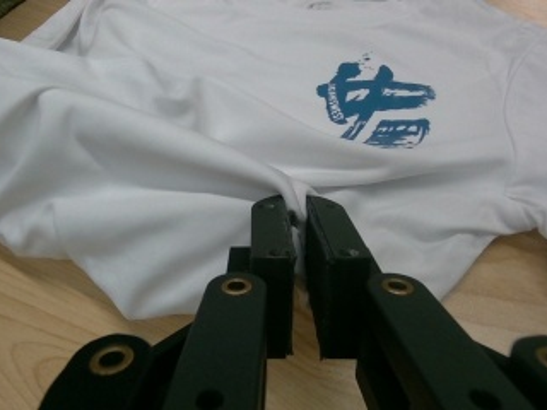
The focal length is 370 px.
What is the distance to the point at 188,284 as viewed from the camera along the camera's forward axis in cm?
11.8

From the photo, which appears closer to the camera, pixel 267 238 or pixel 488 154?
pixel 267 238

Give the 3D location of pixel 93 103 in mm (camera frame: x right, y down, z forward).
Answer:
(-63, -35, 127)

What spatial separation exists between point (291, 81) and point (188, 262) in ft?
0.462

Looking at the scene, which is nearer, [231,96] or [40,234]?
[40,234]

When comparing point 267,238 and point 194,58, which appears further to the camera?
point 194,58

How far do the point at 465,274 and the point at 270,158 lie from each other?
9.4 centimetres

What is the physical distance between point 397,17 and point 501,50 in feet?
0.216

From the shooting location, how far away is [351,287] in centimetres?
7.5

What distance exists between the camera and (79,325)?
0.497 ft

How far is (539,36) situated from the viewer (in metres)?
0.217

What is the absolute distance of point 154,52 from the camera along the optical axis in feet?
0.756

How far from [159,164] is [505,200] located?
0.139 metres

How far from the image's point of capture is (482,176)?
16.4cm

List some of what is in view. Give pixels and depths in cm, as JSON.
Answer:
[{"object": "fabric", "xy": [161, 154], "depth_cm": 12.0}]

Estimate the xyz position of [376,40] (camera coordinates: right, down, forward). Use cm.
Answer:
(6.4, -10.2, 23.1)

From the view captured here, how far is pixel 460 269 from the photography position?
13.9cm

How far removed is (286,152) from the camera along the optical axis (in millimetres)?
172
